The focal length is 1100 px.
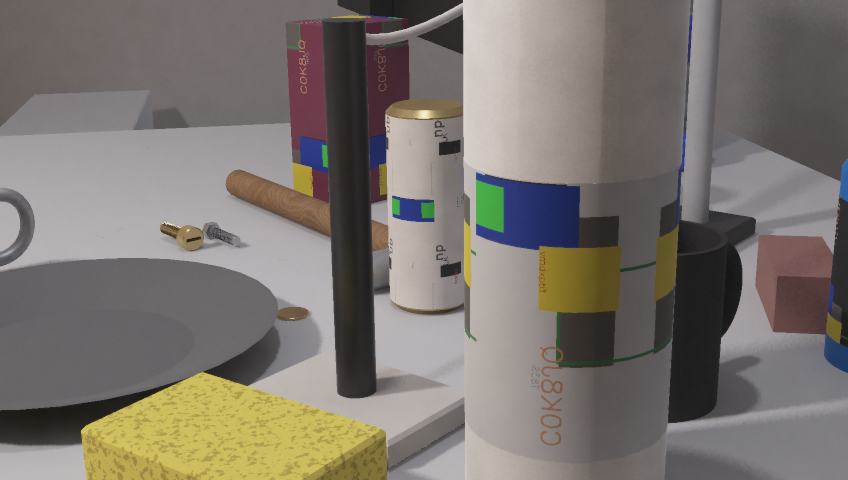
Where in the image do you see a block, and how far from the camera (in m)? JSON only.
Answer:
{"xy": [794, 282], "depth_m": 0.665}

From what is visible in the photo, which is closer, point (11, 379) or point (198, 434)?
point (198, 434)

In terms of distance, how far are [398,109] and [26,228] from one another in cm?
29.5

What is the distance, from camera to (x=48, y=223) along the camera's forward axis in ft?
3.077

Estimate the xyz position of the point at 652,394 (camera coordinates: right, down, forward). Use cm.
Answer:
(9.3, 6.3, 44.4)

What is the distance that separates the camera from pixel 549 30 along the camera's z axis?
39.2cm

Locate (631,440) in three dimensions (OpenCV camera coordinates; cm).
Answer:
(8.4, 8.1, 44.3)

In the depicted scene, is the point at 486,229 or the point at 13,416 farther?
the point at 13,416

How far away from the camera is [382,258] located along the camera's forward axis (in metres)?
0.751

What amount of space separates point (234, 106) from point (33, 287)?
2.747m

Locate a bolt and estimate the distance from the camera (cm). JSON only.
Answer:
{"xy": [220, 234], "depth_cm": 86.9}

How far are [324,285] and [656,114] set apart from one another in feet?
1.328

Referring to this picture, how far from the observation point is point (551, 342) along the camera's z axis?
1.397 feet

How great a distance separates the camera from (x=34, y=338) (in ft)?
2.208

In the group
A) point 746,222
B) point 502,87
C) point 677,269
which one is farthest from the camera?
point 746,222

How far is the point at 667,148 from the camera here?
417 millimetres

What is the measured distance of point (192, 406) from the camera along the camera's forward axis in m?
0.494

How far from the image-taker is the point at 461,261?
0.710 meters

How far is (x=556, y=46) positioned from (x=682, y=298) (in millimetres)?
194
